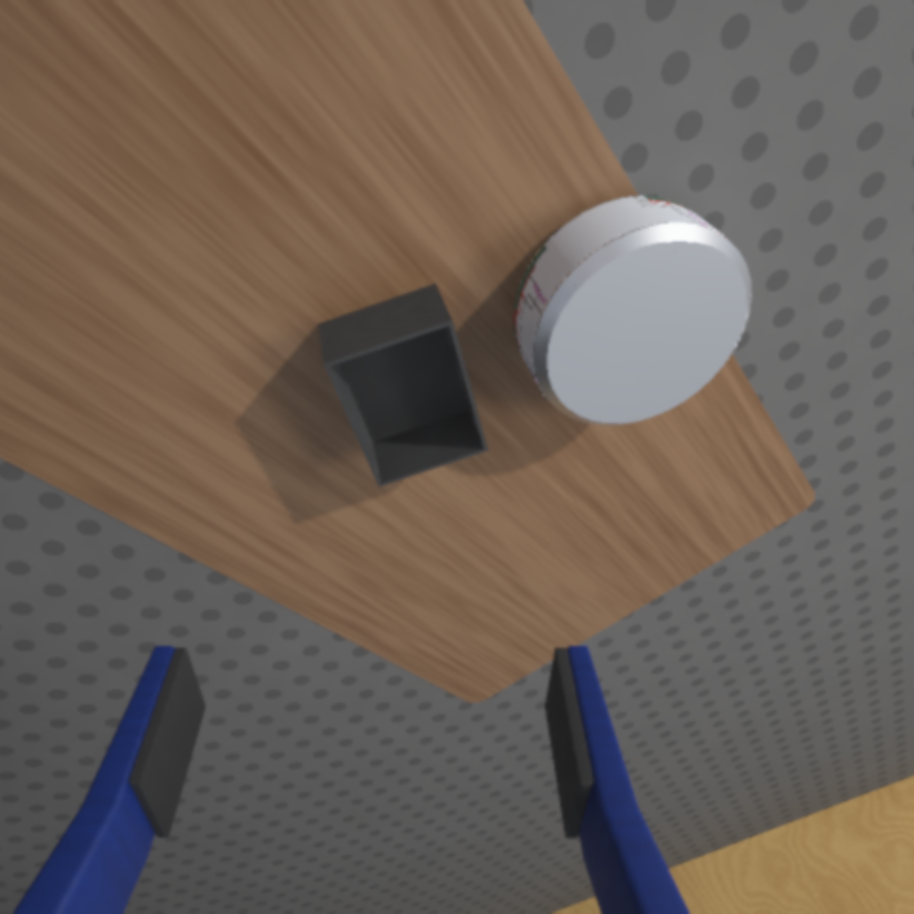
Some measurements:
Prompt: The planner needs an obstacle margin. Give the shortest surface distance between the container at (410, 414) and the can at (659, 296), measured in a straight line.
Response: 2.4 cm

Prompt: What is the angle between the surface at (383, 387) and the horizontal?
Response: 0°

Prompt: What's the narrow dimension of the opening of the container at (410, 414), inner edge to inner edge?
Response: 4.5 cm

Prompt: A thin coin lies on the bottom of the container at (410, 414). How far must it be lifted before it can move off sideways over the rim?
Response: 2.8 cm

